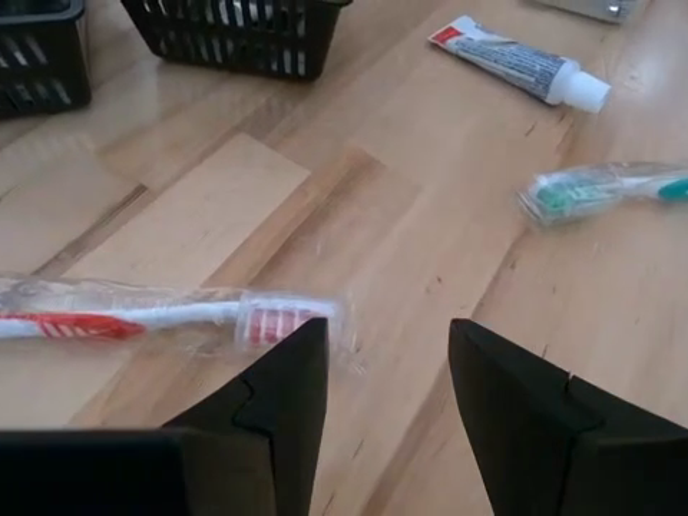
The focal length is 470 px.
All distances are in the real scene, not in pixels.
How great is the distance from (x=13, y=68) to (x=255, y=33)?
99 millimetres

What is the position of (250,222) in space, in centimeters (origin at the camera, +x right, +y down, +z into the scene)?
(-3.9, -1.5, 19.5)

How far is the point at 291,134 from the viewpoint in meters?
0.224

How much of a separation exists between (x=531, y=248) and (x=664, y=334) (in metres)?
0.063

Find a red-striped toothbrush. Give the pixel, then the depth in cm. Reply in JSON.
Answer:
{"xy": [103, 318], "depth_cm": 15.5}

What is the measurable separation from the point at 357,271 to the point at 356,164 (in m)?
0.058

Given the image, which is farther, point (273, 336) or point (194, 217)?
point (194, 217)

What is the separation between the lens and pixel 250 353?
0.527 ft

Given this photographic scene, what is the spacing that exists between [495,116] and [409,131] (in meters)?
0.051

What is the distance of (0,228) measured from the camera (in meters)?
0.181

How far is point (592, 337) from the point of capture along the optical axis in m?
0.184

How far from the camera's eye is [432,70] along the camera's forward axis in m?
0.260

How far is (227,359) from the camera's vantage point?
163 mm

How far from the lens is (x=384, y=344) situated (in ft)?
0.569

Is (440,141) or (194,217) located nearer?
(194,217)

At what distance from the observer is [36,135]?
207 millimetres

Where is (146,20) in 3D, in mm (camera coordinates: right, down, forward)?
(-91, -109, 214)

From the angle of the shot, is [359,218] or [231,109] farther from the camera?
[231,109]
